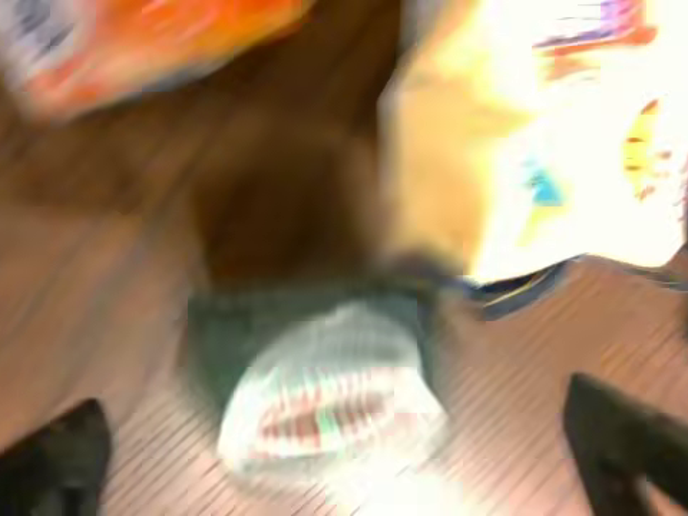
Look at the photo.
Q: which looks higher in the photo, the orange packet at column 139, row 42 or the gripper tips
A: In the photo, the orange packet at column 139, row 42 appears higher than the gripper tips.
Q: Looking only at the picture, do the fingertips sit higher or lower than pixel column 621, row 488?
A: In the picture, the fingertips appear higher than pixel column 621, row 488.
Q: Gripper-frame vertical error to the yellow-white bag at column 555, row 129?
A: Shift 5.1 cm up to line up.
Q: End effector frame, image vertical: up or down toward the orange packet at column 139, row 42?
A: The gripper should go up.
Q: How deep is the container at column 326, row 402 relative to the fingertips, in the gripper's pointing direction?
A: Approximately 2.5 cm.
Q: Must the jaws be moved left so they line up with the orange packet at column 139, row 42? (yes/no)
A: yes
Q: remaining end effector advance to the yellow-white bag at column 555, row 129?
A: 5.0 cm along the approach axis.
